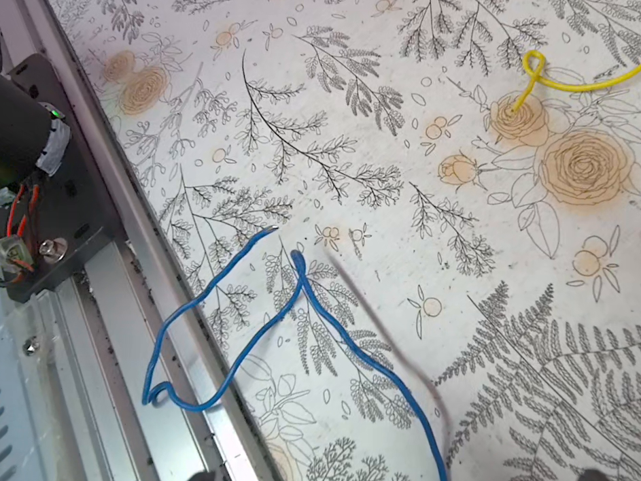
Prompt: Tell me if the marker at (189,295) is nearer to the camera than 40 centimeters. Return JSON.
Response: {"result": null}

Prompt: Point to an aluminium rail, then give the depth in cm. Return JSON.
Response: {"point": [147, 294], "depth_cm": 27}

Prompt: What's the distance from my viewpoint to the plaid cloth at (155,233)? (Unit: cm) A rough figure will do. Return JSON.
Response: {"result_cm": null}

